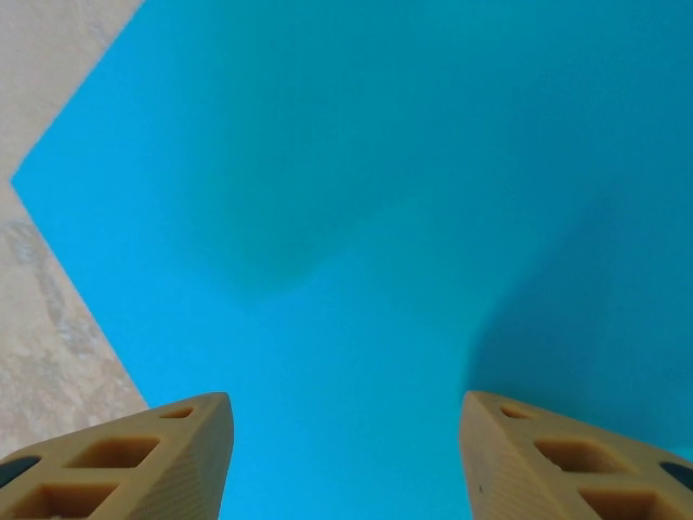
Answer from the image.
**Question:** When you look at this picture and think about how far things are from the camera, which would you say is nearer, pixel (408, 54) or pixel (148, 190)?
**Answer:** Pixel (408, 54), it seems.

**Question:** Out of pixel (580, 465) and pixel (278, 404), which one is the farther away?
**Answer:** pixel (278, 404)

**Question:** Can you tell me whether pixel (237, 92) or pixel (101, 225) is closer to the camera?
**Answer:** Should be pixel (237, 92).

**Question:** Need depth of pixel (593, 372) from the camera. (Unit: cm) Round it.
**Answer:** That's 8 centimetres.

